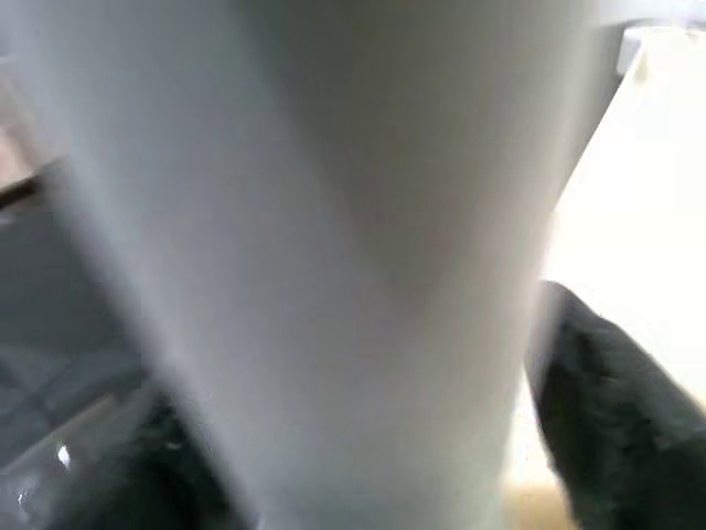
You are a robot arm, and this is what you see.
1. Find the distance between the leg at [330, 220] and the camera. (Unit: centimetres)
4.7
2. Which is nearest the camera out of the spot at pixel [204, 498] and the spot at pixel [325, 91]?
spot at pixel [325, 91]
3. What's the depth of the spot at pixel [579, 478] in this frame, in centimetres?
6.6
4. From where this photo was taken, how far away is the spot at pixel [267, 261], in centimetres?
5.0
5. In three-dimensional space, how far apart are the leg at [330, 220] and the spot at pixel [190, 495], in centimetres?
4.5
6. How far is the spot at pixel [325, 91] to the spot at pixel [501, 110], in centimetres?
1.8
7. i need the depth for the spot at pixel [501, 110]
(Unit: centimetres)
4.6
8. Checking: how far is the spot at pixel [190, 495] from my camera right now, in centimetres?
6.2
